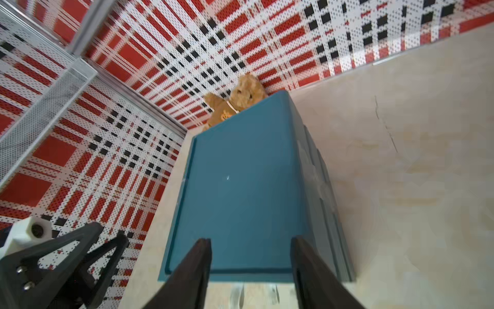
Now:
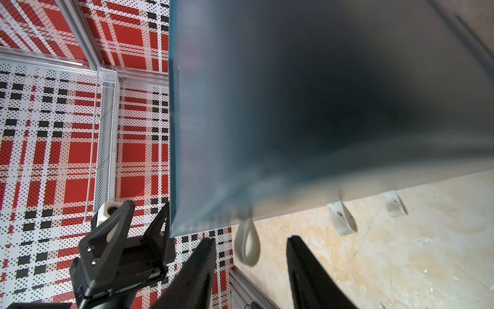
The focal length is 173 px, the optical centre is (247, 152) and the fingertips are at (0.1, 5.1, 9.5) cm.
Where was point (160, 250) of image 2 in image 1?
[90, 291]
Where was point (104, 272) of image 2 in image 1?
[40, 302]
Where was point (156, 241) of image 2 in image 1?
[86, 280]
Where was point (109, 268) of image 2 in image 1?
[45, 298]
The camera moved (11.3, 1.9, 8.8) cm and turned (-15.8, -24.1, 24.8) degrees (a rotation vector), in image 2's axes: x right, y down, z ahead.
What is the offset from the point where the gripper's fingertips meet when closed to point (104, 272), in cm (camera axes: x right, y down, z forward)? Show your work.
In image 1: (40, 302)
Lens distortion: small
Corrected for the turn = (40, 302) rotated by (15.8, 24.1, -24.8) degrees = (219, 244)
Parallax in x = 219 − 104 = 115 px
Pixels from centre = 219 − 247 = -28 px
Depth = (focal length × move right − pixels from centre × move ahead) / parallax = (173 × 11.3 − (-28) × 8.8) / 115 = (1954.9 − (-246.4)) / 115 = 2201.3 / 115 = 19.1 cm
Right of the camera ≈ -15.9 cm
Down from the camera ≈ 12.4 cm
Offset = (right, down, depth) − fingertips = (-15.9, 12.4, 19.1) − (0.1, 5.1, 9.5) = (-16.0, 7.3, 9.6) cm
Between the fingers? no
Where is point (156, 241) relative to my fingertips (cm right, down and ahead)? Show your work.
In image 1: (86, 280)
Lens distortion: small
Corrected for the turn = (86, 280) rotated by (15.8, 24.1, -24.8) degrees = (235, 228)
Parallax in x = 235 − 156 = 79 px
Pixels from centre = 235 − 247 = -12 px
Depth = (focal length × move right − pixels from centre × move ahead) / parallax = (173 × 11.3 − (-12) × 8.8) / 79 = (1954.9 − (-105.6)) / 79 = 2060.5 / 79 = 26.1 cm
Right of the camera ≈ -13.8 cm
Down from the camera ≈ 12.6 cm
Offset = (right, down, depth) − fingertips = (-13.8, 12.6, 26.1) − (0.1, 5.1, 9.5) = (-13.9, 7.5, 16.6) cm
Between the fingers? no
